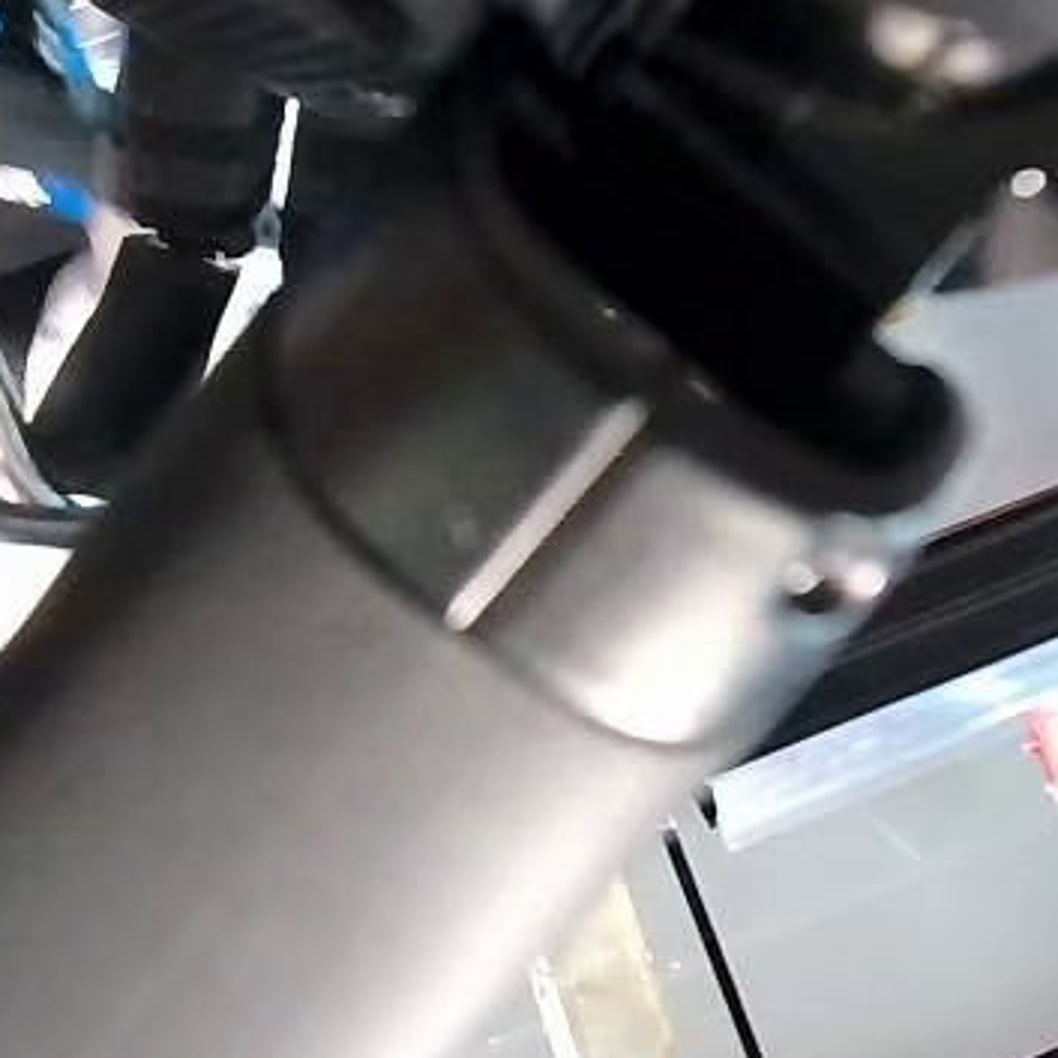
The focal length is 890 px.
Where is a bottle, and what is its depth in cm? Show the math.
Location: (600, 996)
Edge pixels: (552, 1044), (664, 1009)
Span in the image = sqrt((664 - 552)**2 + (1044 - 1009)**2) = 117 px
Real span ~ 5.8 cm
Distance = focal length * real span / span in the image = 890 * 5.8 / 117 = 44.1 cm
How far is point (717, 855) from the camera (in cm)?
66.3
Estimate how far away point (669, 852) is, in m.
0.662
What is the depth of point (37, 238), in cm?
49.2
